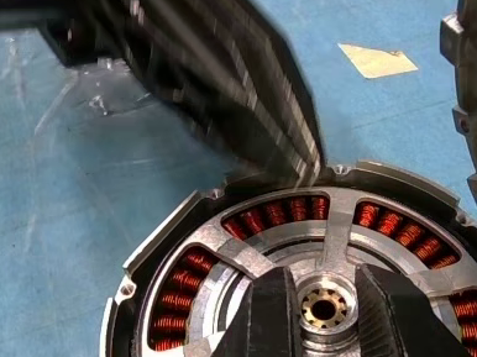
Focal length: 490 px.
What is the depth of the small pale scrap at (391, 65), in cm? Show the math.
Actual size ≈ 2.8 cm
Edge pixels: (351, 60), (416, 69)
Apparent size = √((416 − 351)² + (69 − 60)²) = 66 px
Distance from the camera = focal length × actual size ÷ apparent size = 490 × 2.8 ÷ 66 = 20.8 cm
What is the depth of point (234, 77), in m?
0.096
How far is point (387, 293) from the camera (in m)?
0.083
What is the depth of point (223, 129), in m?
0.105
